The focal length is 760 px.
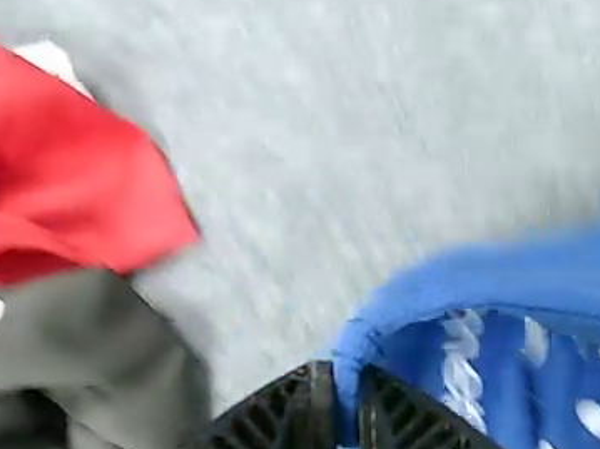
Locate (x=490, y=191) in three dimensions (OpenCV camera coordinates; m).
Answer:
(0.087, -0.015, 0.341)

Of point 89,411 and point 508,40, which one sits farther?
point 508,40

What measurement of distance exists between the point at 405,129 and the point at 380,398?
25.0 centimetres

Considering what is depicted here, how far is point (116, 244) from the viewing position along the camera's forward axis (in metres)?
0.357

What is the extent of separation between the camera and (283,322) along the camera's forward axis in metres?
0.341

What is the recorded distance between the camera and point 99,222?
36.0 cm

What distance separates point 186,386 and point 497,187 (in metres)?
0.163

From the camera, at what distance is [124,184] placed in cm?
36.4

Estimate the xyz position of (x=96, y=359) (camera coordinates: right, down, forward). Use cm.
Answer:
(-7.9, 5.3, 30.3)

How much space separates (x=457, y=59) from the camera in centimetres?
35.9

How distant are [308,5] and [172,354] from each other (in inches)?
7.06

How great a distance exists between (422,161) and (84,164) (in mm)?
156

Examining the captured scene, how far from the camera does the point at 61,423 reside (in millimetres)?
320

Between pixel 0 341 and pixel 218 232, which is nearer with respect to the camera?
pixel 0 341

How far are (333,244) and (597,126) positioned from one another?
0.436 feet

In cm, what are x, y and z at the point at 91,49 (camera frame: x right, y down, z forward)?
(-10.2, -8.6, 39.2)

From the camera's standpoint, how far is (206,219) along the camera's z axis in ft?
1.179

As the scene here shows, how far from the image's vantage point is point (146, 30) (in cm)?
38.8

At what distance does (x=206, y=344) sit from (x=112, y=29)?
0.542 ft

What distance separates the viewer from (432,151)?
35.1 centimetres
